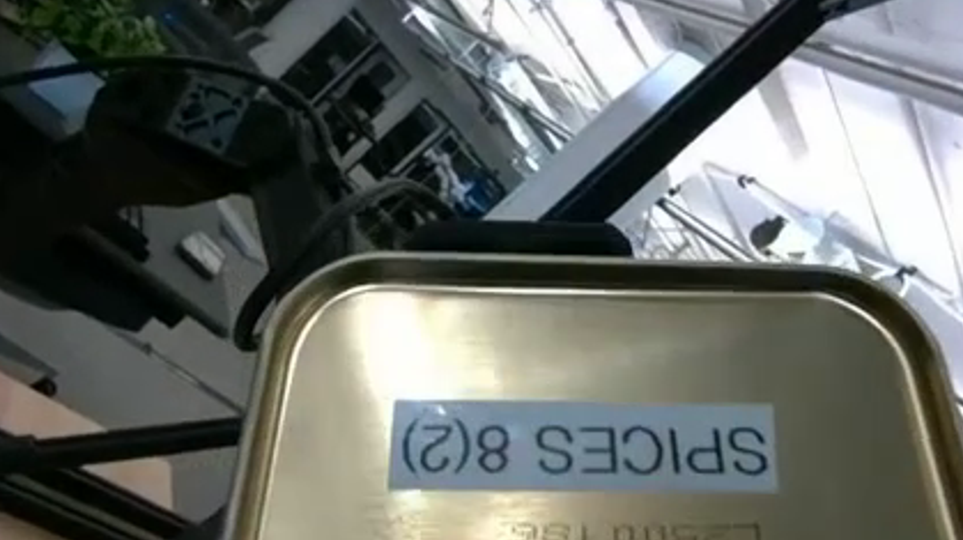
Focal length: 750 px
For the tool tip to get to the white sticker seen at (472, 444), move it 1 cm to the left, 2 cm up and 4 cm back.
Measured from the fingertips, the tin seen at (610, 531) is 5 cm away.
